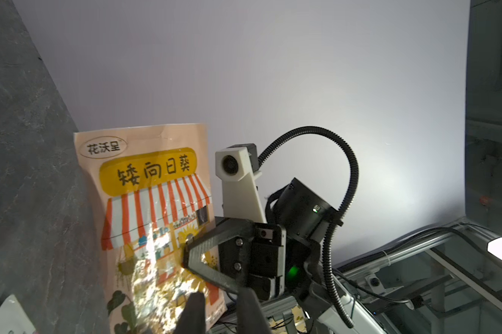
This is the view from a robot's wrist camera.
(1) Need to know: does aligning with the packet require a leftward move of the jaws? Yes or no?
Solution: Yes
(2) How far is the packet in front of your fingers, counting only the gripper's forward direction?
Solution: 9 cm
